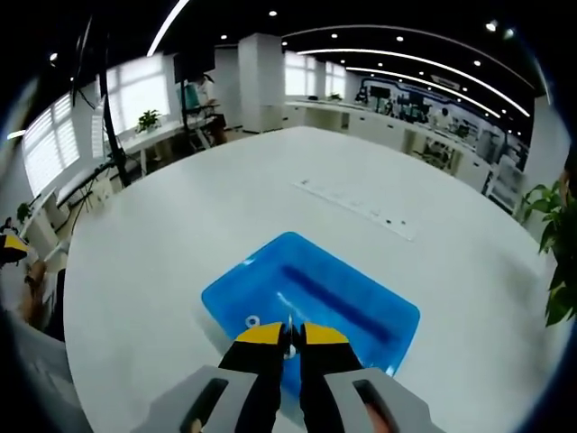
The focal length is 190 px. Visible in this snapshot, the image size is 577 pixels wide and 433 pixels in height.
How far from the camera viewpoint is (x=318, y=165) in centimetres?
49.2

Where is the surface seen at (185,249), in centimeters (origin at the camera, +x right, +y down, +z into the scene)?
(-16.0, 2.8, 25.9)

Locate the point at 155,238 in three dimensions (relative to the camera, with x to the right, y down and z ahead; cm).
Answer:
(-23.7, 1.3, 27.4)

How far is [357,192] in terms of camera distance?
387 mm

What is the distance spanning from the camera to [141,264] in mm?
229

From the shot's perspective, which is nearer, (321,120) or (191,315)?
(191,315)

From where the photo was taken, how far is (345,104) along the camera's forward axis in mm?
3970

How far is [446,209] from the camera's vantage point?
0.357 m

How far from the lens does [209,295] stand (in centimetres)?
15.0

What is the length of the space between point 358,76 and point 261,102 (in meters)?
4.207

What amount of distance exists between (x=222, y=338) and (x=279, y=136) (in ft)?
2.557

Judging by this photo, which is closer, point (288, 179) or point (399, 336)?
point (399, 336)

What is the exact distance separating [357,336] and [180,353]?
18.7 cm

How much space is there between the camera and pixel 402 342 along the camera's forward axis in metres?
0.119

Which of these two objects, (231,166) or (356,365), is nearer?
(356,365)

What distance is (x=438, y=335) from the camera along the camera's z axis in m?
0.153

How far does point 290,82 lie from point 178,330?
18.000 ft
